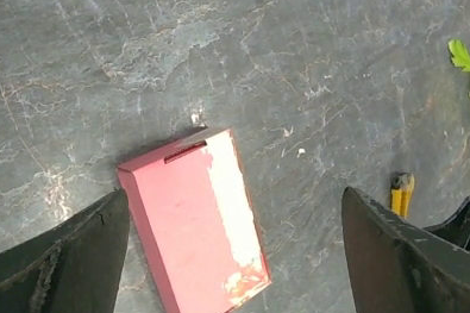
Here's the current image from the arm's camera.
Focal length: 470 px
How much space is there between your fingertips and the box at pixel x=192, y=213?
About 17.0 centimetres from the box at pixel x=192, y=213.

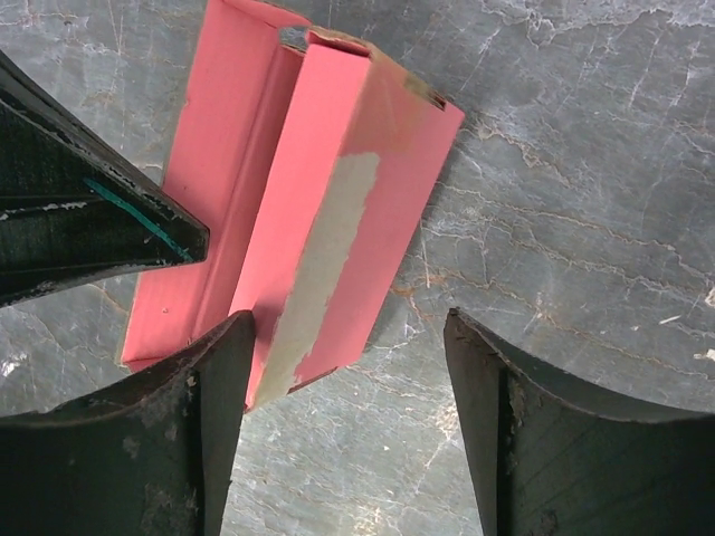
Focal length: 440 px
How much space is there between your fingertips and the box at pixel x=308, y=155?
About 5.6 centimetres from the box at pixel x=308, y=155.

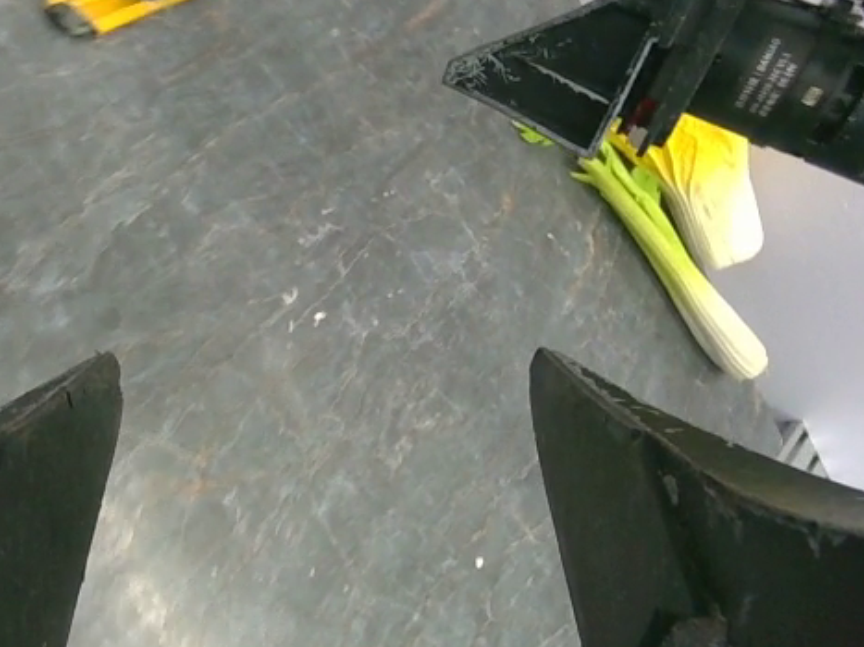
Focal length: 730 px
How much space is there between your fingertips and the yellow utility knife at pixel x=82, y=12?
About 35.4 centimetres from the yellow utility knife at pixel x=82, y=12.

